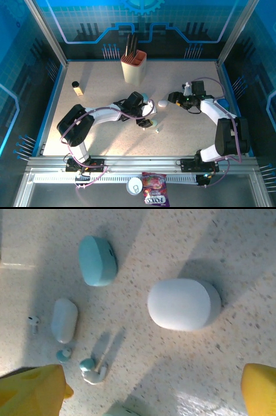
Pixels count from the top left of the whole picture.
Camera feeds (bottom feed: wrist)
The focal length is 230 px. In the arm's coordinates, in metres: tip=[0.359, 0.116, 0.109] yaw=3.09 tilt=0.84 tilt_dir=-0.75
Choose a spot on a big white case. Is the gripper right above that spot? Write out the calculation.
Big white case: at (183, 303)
Spot straight below the gripper: (240, 342)
Offset right in the picture ≈ -0.032 m
Offset up in the picture ≈ 0.028 m
Picture right, in the arm's axes = (cos(yaw), sin(yaw)) = (cos(3.09), sin(3.09)) = (-0.999, 0.052)
Picture up, in the arm's axes = (-sin(yaw), cos(yaw)) = (-0.052, -0.999)
Move = offset right · picture right + offset up · picture up = -0.032 · (-0.999, 0.052) + 0.028 · (-0.052, -0.999) = (0.031, -0.030) m
Goal = tip + move = (0.359, 0.116) + (0.031, -0.030) = (0.390, 0.086) m
Distance to move = √(0.031² + (-0.030)²) = 0.043 m
Lined up (within 0.02 m)? 0.043 ≥ 0.02, so no
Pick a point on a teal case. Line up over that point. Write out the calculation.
Teal case: at (97, 260)
Spot straight below the gripper: (240, 342)
Offset right in the picture ≈ -0.139 m
Offset up in the picture ≈ 0.075 m
Picture right, in the arm's axes = (cos(yaw), sin(yaw)) = (cos(3.09), sin(3.09)) = (-0.999, 0.052)
Picture up, in the arm's axes = (-sin(yaw), cos(yaw)) = (-0.052, -0.999)
Move = offset right · picture right + offset up · picture up = -0.139 · (-0.999, 0.052) + 0.075 · (-0.052, -0.999) = (0.135, -0.082) m
Goal = tip + move = (0.359, 0.116) + (0.135, -0.082) = (0.494, 0.034) m
Distance to move = √(0.135² + (-0.082)²) = 0.158 m
Lined up already (within 0.02 m)? 0.158 ≥ 0.02, so no
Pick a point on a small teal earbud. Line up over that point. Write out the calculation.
Small teal earbud: at (63, 355)
Spot straight below the gripper: (240, 342)
Offset right in the picture ≈ -0.245 m
Offset up in the picture ≈ -0.045 m
Picture right, in the arm's axes = (cos(yaw), sin(yaw)) = (cos(3.09), sin(3.09)) = (-0.999, 0.052)
Picture up, in the arm's axes = (-sin(yaw), cos(yaw)) = (-0.052, -0.999)
Move = offset right · picture right + offset up · picture up = -0.245 · (-0.999, 0.052) + (-0.045) · (-0.052, -0.999) = (0.247, 0.032) m
Goal = tip + move = (0.359, 0.116) + (0.247, 0.032) = (0.606, 0.148) m
Distance to move = √(0.247² + 0.032²) = 0.249 m
Lined up already (within 0.02 m)? 0.249 ≥ 0.02, so no
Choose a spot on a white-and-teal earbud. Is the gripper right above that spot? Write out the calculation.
White-and-teal earbud: at (93, 371)
Spot straight below the gripper: (240, 342)
Offset right in the picture ≈ -0.173 m
Offset up in the picture ≈ -0.054 m
Picture right, in the arm's axes = (cos(yaw), sin(yaw)) = (cos(3.09), sin(3.09)) = (-0.999, 0.052)
Picture up, in the arm's axes = (-sin(yaw), cos(yaw)) = (-0.052, -0.999)
Move = offset right · picture right + offset up · picture up = -0.173 · (-0.999, 0.052) + (-0.054) · (-0.052, -0.999) = (0.176, 0.045) m
Goal = tip + move = (0.359, 0.116) + (0.176, 0.045) = (0.535, 0.161) m
Distance to move = √(0.176² + 0.045²) = 0.182 m
Lined up (within 0.02 m)? 0.182 ≥ 0.02, so no
